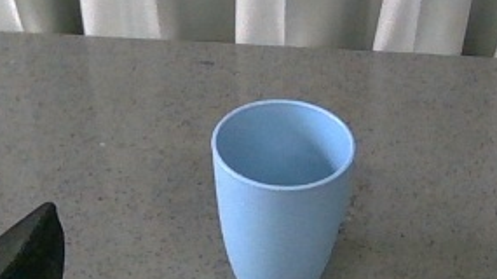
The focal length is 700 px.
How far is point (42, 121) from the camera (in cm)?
56.6
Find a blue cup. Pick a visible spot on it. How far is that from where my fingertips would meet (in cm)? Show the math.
Where the fingertips would meet: at (343, 230), depth ≈ 10.2 cm
Blue cup: at (285, 152), depth ≈ 42.8 cm
Forward = object depth - fingertip depth = 42.8 - 10.2 = 32.6 cm
Right of the fingertips ≈ -0.7 cm
Down from the fingertips ≈ 2.1 cm
Total distance = √(forward² + right² + down²) = √(32.6² + (-0.7)² + 2.1²) = 32.7 cm
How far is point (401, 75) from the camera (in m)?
0.641
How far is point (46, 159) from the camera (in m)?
0.526
